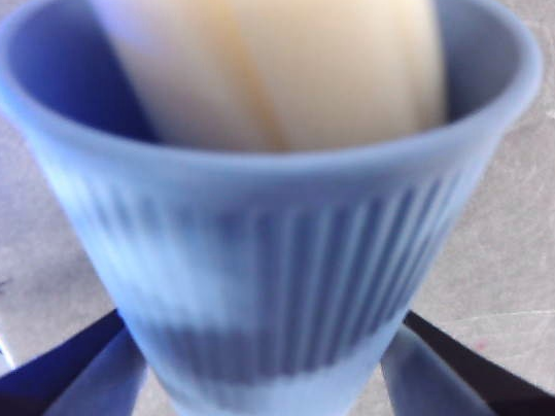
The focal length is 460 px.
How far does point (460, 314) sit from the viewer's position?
295mm

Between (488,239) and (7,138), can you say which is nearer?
(7,138)

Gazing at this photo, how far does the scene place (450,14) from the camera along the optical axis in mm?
85

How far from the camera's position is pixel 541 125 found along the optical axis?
0.867ft

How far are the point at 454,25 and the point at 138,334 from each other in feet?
0.261

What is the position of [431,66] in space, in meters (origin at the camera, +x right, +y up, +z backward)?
(0.030, 0.027, -0.092)

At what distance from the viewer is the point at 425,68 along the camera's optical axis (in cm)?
9.3

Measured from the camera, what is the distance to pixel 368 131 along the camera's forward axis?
10.6cm

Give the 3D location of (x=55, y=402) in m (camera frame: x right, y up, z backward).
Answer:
(-0.034, -0.029, -0.069)

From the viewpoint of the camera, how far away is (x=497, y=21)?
0.077 meters

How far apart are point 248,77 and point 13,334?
0.449 ft

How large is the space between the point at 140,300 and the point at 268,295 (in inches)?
0.83

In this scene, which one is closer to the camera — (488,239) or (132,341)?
(132,341)

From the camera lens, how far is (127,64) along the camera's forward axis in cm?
9.6

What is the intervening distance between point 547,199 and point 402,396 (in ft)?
0.782

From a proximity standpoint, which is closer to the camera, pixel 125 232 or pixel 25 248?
pixel 125 232

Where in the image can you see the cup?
(278,261)

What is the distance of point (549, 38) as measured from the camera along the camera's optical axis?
0.242 metres
